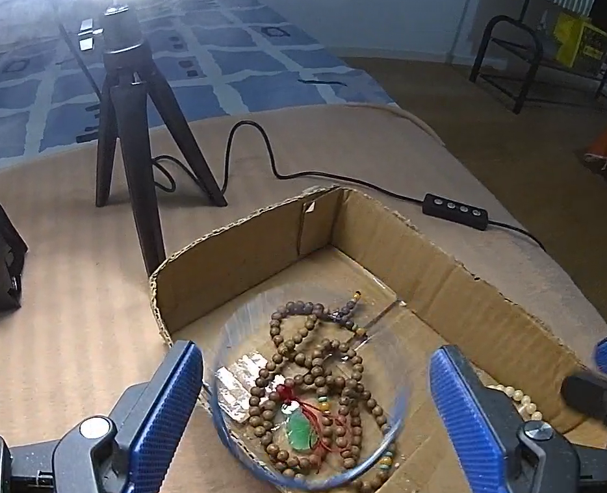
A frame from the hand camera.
### closest to cam between the spot at pixel x=535, y=58 and the spot at pixel x=368, y=47?
The spot at pixel x=535, y=58.

### Hey, which is nearer the camera, the spot at pixel x=585, y=102 or the spot at pixel x=553, y=49?
The spot at pixel x=553, y=49.

### Work out how far the spot at pixel x=322, y=227 is from the camera's viewpoint. No need to be exact. Don't use digits.
Thirty-one centimetres.

